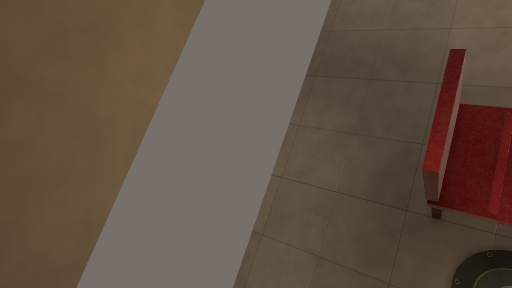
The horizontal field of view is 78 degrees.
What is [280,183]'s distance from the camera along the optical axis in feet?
8.95

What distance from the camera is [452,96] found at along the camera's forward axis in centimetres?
130.9

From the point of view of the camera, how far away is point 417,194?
2209 mm

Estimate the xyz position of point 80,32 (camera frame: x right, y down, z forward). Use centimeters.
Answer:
(-164.8, -104.7, 299.4)

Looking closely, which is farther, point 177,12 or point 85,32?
point 177,12

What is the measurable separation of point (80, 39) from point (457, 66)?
307.5 centimetres

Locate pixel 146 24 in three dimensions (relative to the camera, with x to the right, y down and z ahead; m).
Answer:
(-1.220, -1.332, 3.554)

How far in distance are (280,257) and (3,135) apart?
2476 millimetres

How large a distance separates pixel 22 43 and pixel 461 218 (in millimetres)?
3548

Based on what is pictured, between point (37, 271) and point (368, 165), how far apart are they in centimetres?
318.6

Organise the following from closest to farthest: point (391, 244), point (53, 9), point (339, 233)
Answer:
point (391, 244) < point (339, 233) < point (53, 9)

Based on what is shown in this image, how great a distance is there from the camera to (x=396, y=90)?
2548mm

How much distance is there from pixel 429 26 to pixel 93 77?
3.10m

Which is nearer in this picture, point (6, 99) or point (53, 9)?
point (6, 99)

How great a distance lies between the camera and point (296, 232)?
2.51 m

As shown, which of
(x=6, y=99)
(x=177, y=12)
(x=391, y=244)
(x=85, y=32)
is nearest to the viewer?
(x=391, y=244)

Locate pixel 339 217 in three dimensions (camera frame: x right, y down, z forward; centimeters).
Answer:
(62.8, 55.2, 239.7)

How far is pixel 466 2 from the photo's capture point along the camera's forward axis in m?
2.54

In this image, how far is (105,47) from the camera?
321.6 cm

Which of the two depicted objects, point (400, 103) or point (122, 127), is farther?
point (122, 127)

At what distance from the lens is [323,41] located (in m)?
3.06

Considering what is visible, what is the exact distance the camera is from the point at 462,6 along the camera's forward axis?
100.23 inches

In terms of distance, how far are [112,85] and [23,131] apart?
928mm
